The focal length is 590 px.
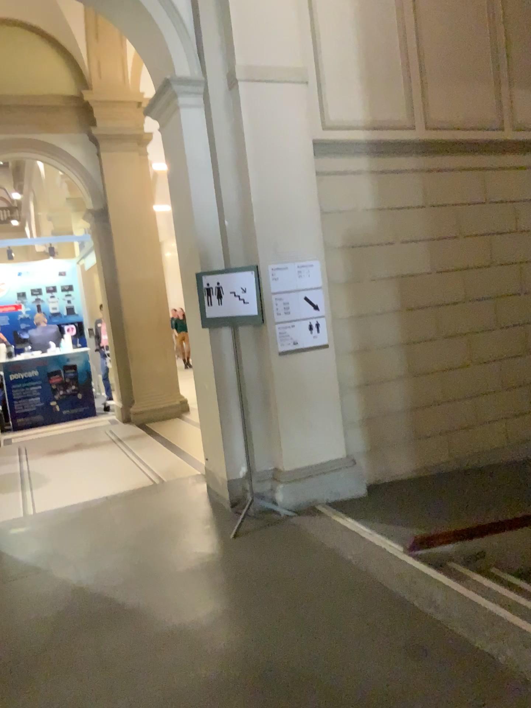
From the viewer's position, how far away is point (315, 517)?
164 inches

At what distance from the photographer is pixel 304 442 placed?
4.47 meters

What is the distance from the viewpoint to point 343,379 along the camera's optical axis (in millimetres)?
4637

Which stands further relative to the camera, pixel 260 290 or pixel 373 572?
pixel 260 290

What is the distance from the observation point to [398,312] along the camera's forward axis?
4.89m

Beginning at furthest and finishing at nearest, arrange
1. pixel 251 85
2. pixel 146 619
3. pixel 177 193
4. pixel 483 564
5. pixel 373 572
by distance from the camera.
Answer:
pixel 177 193 > pixel 251 85 > pixel 483 564 > pixel 373 572 > pixel 146 619

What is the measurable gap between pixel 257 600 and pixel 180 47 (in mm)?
3775

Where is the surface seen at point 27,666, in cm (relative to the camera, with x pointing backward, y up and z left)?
(-276, -147, 112)

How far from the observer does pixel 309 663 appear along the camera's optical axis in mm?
2512

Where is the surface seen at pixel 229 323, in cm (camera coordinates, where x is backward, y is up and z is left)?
(-429, 21, 27)

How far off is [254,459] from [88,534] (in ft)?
4.38

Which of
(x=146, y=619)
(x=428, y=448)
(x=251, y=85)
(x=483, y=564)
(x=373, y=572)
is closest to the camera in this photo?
(x=146, y=619)

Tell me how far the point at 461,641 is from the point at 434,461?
98.5 inches

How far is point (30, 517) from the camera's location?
4840mm

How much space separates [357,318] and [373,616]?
253 cm

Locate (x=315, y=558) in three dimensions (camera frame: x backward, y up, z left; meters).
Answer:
(-3.52, -1.23, -0.29)

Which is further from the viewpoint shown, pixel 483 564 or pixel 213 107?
pixel 213 107

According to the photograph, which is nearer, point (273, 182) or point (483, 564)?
point (483, 564)

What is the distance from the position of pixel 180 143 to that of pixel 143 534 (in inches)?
114

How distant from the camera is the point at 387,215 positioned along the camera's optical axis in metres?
4.88

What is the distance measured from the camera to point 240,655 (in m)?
2.63

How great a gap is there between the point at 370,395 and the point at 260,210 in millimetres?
1751

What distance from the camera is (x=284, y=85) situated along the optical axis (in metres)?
4.32
